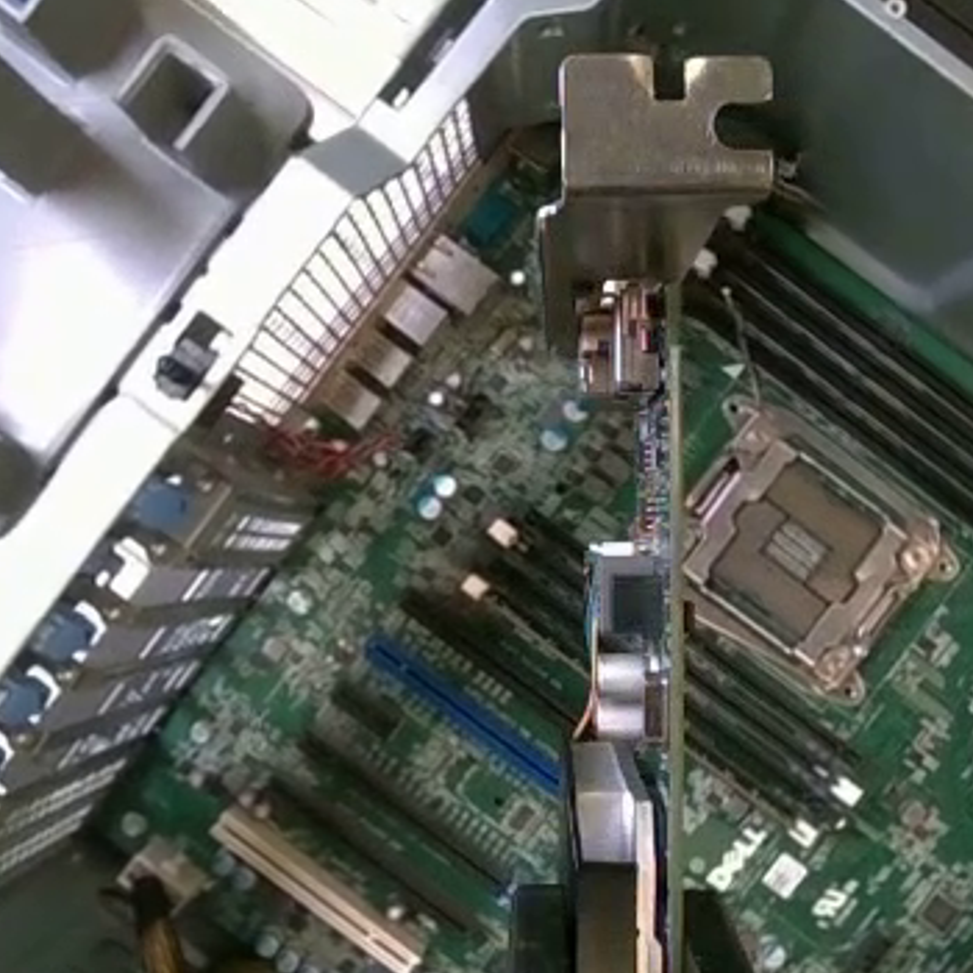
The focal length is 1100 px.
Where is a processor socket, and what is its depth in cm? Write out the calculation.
Pixel: (807, 557)
Endpoints: (703, 482), (891, 621)
Size in pixels = sqrt((891 - 703)^2 + (621 - 482)^2) = 234 px
Actual size ≈ 8.2 cm
Depth = focal length * actual size / size in pixels = 1100 * 8.2 / 234 = 38.5 cm
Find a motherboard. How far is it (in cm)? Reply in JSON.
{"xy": [949, 626], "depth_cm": 38.8}
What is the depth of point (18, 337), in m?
0.406
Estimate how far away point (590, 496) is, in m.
0.383
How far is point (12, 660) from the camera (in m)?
0.244
